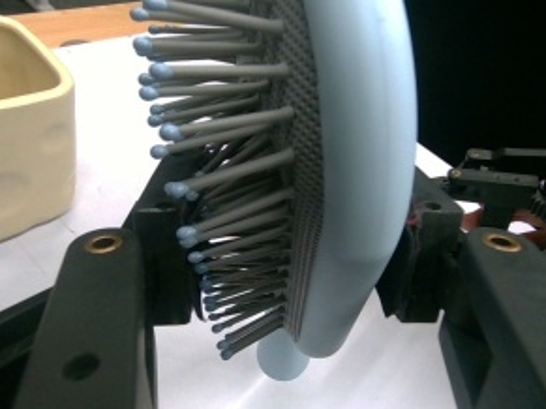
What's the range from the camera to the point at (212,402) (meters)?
About 0.241 m from the camera.
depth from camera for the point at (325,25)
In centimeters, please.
It's roughly 6.0 cm from the lens.
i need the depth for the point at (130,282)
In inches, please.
2.6 in, roughly.
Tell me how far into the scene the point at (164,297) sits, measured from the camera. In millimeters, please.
Close to 87 mm.
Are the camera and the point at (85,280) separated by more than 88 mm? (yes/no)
no
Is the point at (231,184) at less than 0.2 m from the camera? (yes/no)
yes
